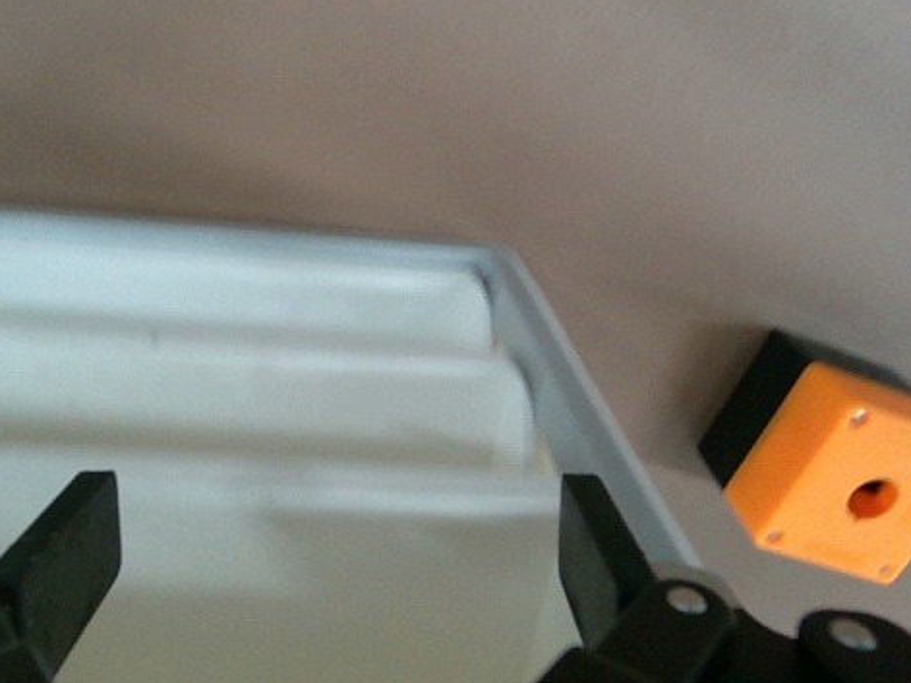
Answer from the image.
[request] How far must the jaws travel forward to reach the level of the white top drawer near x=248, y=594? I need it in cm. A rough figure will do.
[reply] 2 centimeters
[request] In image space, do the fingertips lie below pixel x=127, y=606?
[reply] no
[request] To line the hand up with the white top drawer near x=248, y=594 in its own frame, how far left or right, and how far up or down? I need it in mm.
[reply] left 24 millimeters and down 30 millimeters
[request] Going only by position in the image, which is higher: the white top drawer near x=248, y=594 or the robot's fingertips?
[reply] the robot's fingertips
